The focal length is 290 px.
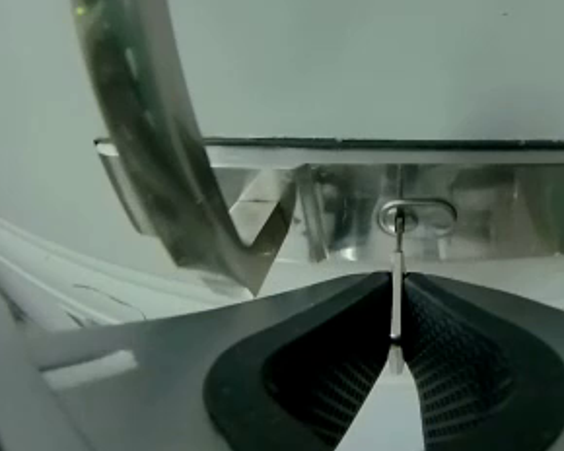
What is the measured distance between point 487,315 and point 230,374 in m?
0.066

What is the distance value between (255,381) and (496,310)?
0.065 meters

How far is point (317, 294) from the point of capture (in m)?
0.099

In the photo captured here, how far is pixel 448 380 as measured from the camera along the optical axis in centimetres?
8.2

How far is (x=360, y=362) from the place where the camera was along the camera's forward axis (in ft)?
0.333

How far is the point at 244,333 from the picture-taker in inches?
3.27

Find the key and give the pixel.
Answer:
(397,269)

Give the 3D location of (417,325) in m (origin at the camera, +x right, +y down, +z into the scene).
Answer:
(0.044, 0.038, 0.098)

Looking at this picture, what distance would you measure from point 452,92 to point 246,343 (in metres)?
0.122

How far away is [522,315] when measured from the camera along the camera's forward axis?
0.065 m

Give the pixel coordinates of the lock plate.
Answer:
(547, 197)

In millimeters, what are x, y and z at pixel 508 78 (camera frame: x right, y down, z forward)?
(95, -61, 90)

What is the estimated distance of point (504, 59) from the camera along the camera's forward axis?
0.085m

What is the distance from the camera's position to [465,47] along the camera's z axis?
0.089m

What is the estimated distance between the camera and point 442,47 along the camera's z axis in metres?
0.093

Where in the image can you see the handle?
(144, 69)
